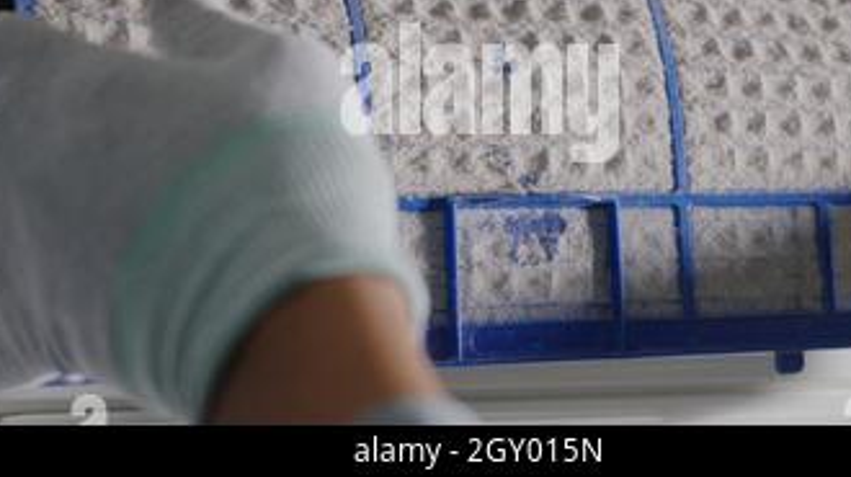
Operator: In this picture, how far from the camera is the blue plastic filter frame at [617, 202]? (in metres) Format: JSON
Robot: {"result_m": 0.727}
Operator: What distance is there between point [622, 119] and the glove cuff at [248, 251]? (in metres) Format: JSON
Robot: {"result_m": 0.270}
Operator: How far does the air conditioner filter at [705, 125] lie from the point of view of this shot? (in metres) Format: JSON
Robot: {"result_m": 0.748}
